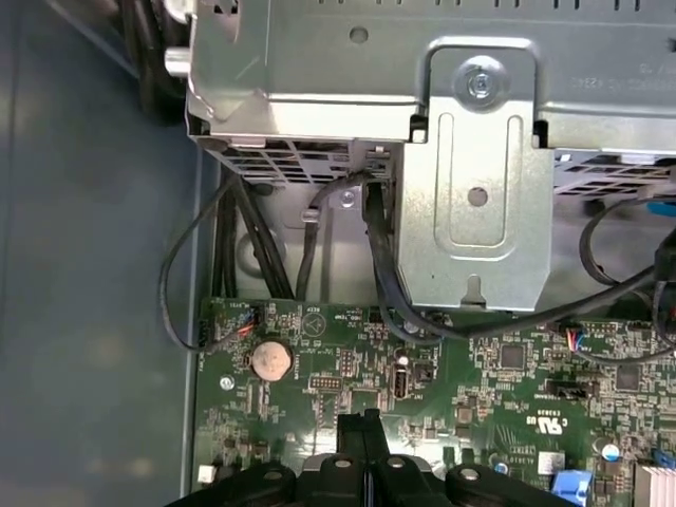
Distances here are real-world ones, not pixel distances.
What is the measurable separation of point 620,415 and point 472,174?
0.540 ft

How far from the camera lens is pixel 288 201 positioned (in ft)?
0.78

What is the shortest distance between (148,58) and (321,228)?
0.12 meters

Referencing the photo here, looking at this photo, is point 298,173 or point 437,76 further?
point 298,173

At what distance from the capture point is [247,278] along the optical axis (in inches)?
9.29

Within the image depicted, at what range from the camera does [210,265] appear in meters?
0.23

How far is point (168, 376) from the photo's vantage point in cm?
19.4

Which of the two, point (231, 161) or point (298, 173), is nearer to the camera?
point (231, 161)

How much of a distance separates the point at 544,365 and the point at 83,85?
0.23m

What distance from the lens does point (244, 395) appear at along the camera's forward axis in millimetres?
219

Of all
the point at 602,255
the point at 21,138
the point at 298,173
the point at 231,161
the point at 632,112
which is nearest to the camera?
the point at 21,138

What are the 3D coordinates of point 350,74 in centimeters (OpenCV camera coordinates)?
(0.5, -6.0, 13.7)

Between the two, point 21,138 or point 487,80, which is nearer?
point 21,138

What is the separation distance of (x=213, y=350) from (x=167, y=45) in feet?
0.45

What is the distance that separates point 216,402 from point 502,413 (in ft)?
0.48

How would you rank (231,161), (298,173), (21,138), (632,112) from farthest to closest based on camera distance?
(298,173) > (231,161) > (632,112) > (21,138)

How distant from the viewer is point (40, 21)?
110 mm

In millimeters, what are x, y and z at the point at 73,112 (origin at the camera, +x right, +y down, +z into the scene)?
(-78, -43, 124)

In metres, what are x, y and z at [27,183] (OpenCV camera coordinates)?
(-0.080, -0.020, 0.108)

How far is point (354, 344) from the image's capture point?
0.22 m

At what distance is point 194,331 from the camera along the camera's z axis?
8.44 inches

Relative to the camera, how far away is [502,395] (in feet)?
0.70
